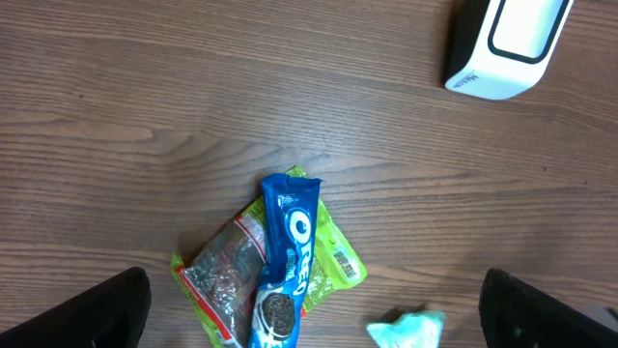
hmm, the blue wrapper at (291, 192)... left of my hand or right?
left

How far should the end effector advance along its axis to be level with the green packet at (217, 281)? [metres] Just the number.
0.148

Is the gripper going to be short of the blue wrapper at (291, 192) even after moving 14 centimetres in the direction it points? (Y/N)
Y

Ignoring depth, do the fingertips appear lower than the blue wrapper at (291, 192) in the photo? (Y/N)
Y

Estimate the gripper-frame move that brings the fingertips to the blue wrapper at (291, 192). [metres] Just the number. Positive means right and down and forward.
-0.018, 0.069, 0.180

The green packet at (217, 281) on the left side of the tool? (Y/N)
Y

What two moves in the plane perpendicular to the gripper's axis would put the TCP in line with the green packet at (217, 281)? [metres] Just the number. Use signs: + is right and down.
-0.087, 0.147

